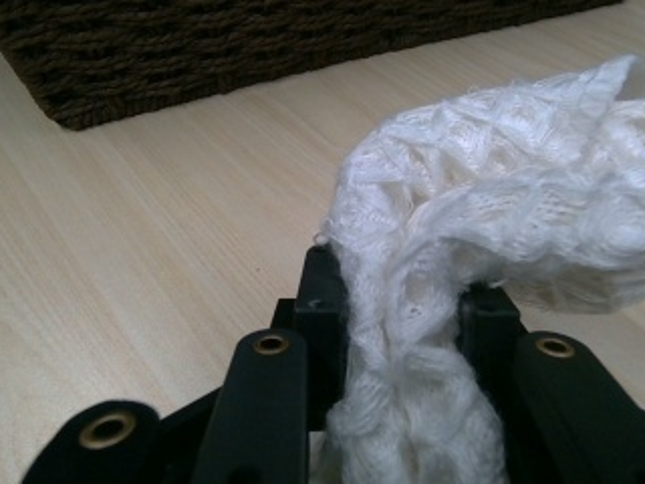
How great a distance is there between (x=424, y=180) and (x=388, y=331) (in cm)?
3.2

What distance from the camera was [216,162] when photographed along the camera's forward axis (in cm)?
21.3

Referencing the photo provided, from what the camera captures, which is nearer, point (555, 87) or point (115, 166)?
point (555, 87)

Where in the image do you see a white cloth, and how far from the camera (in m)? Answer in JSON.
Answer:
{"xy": [525, 202], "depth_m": 0.076}

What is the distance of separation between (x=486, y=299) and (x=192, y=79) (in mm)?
204

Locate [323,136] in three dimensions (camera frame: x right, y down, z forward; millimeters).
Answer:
(1, -54, 222)

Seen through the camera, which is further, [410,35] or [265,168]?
[410,35]

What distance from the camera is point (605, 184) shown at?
0.241 feet

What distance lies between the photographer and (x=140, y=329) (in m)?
0.17

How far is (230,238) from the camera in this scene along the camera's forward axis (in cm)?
18.7

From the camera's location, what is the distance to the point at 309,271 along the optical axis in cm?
8.7

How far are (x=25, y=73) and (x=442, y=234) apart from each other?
0.21 m

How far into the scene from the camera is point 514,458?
64mm

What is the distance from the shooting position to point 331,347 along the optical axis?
7.7 centimetres

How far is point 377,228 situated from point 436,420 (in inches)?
1.44

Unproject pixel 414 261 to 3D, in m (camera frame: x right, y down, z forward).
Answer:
(0.017, 0.004, 0.080)

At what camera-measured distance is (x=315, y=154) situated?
215 mm

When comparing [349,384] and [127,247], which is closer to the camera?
[349,384]
